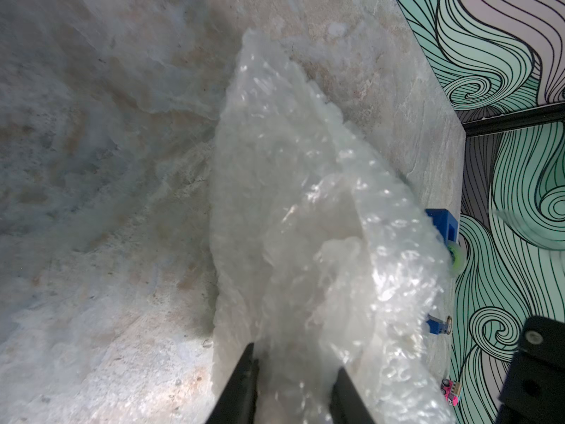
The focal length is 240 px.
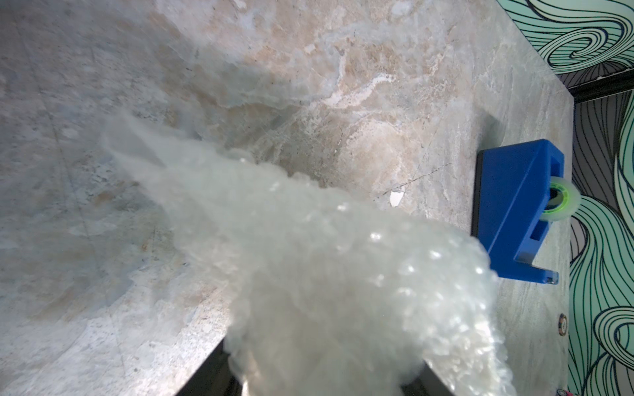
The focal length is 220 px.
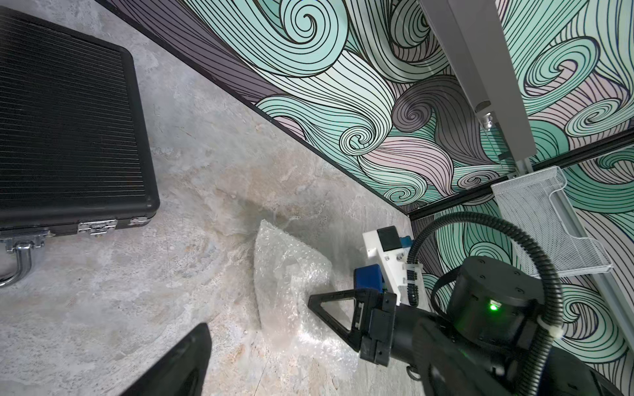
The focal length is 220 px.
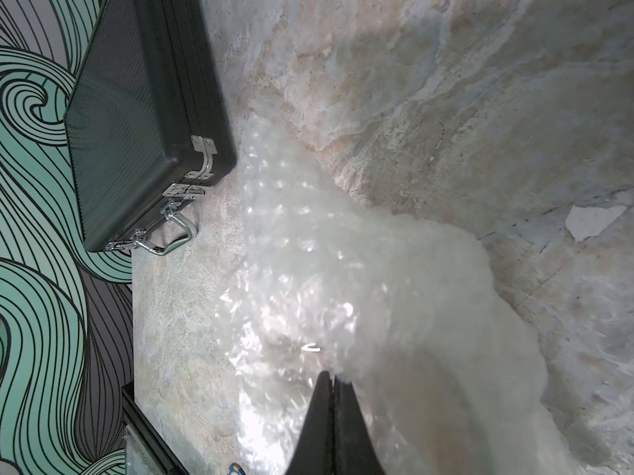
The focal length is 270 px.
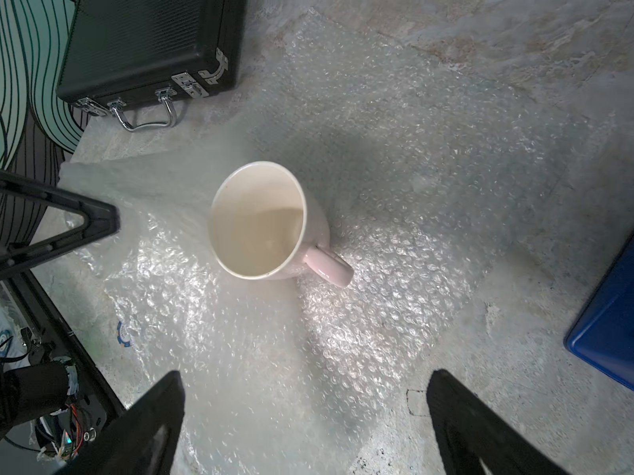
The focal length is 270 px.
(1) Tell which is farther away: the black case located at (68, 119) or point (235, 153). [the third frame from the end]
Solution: Out of the black case located at (68, 119) and point (235, 153), the one further from the camera is point (235, 153).
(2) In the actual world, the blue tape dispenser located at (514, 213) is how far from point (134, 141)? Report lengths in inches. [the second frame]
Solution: From the blue tape dispenser located at (514, 213) to point (134, 141) it is 14.2in.
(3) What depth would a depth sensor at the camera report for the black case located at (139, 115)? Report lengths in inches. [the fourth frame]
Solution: From the lens, the black case located at (139, 115) is about 10.2in away.
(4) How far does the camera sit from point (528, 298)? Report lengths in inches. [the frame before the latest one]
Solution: Point (528, 298) appears at a camera distance of 5.4in.
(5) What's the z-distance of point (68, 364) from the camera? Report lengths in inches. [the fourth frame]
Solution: The estimated depth of point (68, 364) from the camera is 19.1in.
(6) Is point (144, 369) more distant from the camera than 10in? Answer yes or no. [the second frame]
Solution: no
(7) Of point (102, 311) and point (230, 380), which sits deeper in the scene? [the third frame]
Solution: For point (102, 311) versus point (230, 380), the deeper object is point (230, 380).
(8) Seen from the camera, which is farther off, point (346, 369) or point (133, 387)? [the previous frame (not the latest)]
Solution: Between point (346, 369) and point (133, 387), the one lying at greater depth is point (133, 387).
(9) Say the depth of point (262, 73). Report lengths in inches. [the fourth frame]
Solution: The scene depth at point (262, 73) is 9.8in.
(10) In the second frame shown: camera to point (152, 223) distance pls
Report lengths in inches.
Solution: Seen from the camera, point (152, 223) lies at a depth of 4.9in.
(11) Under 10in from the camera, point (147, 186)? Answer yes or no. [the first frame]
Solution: yes
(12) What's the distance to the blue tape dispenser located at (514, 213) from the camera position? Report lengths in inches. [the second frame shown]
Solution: The blue tape dispenser located at (514, 213) has a depth from the camera of 10.1in.
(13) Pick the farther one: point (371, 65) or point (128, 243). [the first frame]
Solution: Of point (371, 65) and point (128, 243), the more distant from the viewpoint is point (371, 65).
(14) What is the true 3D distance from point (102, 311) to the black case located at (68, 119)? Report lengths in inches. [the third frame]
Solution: Point (102, 311) and the black case located at (68, 119) are 7.3in apart.
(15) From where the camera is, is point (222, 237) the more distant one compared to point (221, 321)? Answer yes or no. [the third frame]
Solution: yes
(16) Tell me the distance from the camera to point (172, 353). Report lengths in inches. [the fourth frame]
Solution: Measured from the camera, point (172, 353) is 15.9in away.
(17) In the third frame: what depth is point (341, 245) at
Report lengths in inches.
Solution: In camera coordinates, point (341, 245) has a depth of 21.3in.
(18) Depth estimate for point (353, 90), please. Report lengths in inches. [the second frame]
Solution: Point (353, 90) appears at a camera distance of 7.8in.
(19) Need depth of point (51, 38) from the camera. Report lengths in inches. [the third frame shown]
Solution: Relative to the camera, point (51, 38) sits at a depth of 9.3in.
